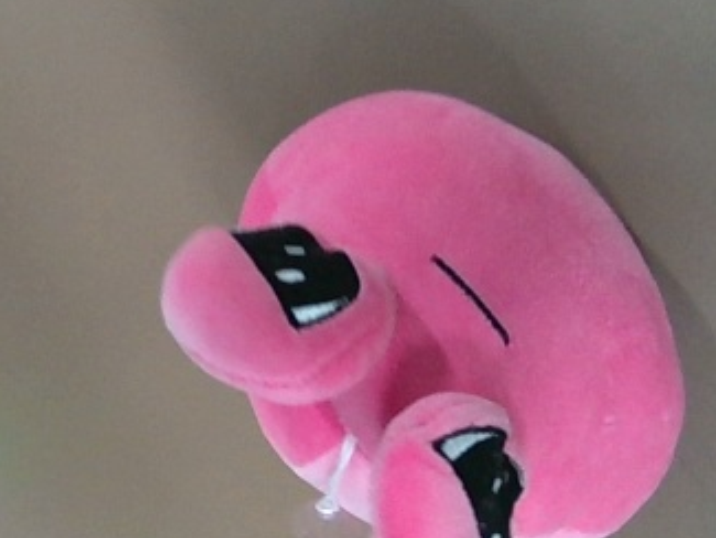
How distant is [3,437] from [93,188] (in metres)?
0.20

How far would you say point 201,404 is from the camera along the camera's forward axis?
0.48 metres

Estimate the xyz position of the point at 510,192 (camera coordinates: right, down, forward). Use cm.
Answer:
(4.9, -2.5, 28.2)

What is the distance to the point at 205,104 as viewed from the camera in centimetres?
44.3

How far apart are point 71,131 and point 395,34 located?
210mm

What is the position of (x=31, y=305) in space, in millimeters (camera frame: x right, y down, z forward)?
(-206, 23, 528)

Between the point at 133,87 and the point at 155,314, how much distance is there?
0.13 metres

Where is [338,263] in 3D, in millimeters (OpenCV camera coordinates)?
(-6, -1, 238)

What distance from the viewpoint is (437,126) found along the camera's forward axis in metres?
0.30

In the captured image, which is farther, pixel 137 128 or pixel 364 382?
pixel 137 128

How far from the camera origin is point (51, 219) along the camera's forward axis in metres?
0.51

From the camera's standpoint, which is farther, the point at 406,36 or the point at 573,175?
the point at 406,36

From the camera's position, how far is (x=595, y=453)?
0.27m

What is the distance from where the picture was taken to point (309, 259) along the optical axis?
0.772ft

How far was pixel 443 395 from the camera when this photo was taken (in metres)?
0.23

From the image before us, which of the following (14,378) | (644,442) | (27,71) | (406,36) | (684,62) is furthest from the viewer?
(14,378)

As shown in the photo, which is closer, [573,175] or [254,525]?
[573,175]

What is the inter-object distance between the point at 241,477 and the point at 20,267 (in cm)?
19.7

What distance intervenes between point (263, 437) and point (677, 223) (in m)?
0.24

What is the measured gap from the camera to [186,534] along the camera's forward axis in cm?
49.9

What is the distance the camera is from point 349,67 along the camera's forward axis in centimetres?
40.2

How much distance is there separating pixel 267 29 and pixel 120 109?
0.346ft

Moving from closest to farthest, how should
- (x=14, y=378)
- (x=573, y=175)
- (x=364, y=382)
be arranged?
(x=364, y=382)
(x=573, y=175)
(x=14, y=378)
